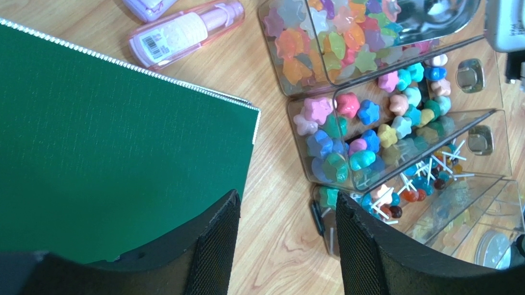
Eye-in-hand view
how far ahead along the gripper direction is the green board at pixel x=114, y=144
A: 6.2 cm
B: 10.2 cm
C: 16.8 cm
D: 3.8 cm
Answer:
D
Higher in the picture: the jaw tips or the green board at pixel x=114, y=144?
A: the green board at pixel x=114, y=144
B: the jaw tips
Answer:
A
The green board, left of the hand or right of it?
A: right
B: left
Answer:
B
